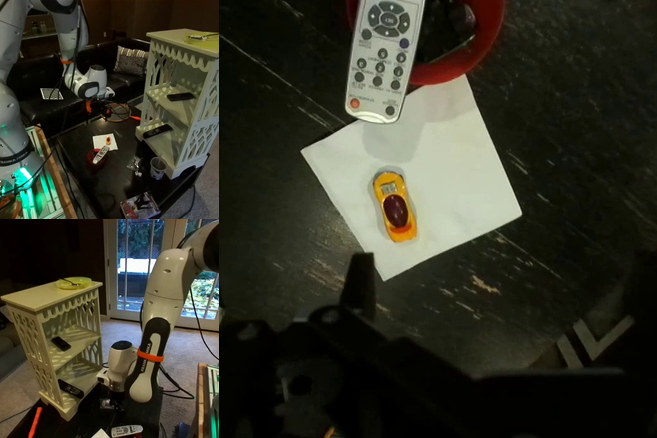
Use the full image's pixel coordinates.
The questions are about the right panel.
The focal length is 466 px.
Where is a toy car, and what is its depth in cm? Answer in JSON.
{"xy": [403, 234], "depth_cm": 46.2}
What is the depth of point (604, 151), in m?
0.461
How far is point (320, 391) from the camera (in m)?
0.116
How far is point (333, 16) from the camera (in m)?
0.388
